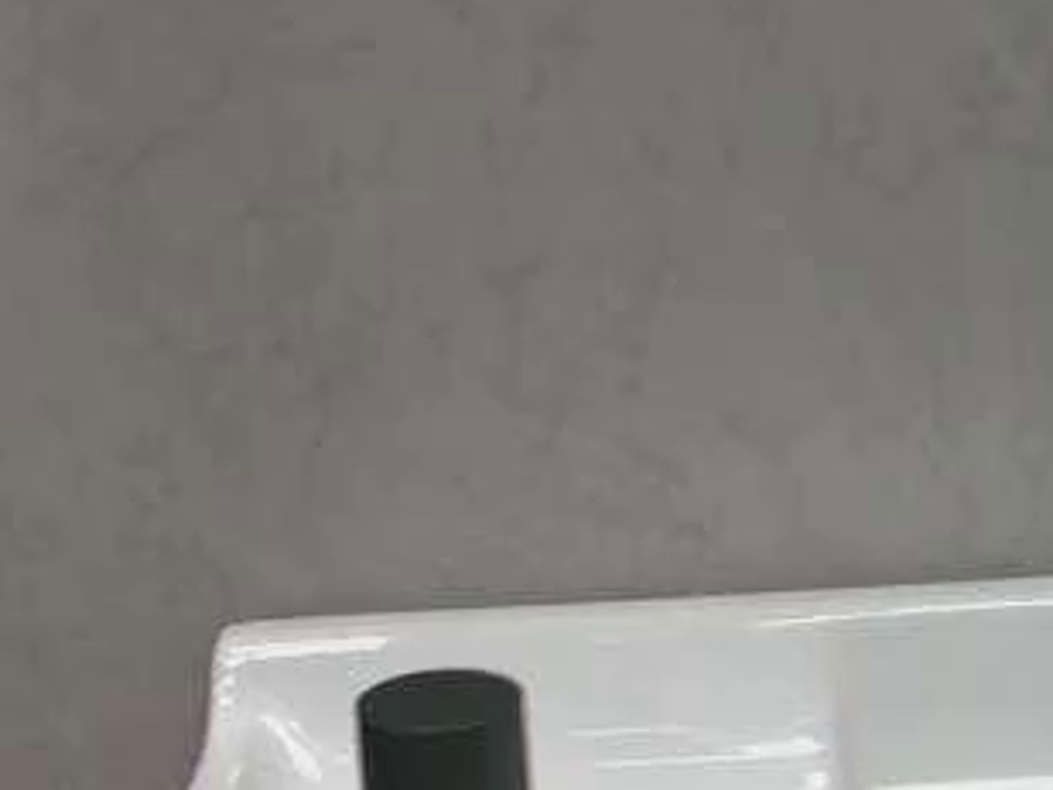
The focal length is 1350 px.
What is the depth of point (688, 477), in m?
0.483
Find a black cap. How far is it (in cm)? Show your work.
Pixel: (435, 733)
Opposite edges: (364, 770), (524, 757)
Size in the image = √((524 − 364)² + (770 − 757)²) = 161 px
Real size ≈ 3.1 cm
Distance = focal length × real size ÷ size in the image = 1350 × 3.1 ÷ 161 = 26.0 cm
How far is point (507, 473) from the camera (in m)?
0.483
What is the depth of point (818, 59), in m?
0.445
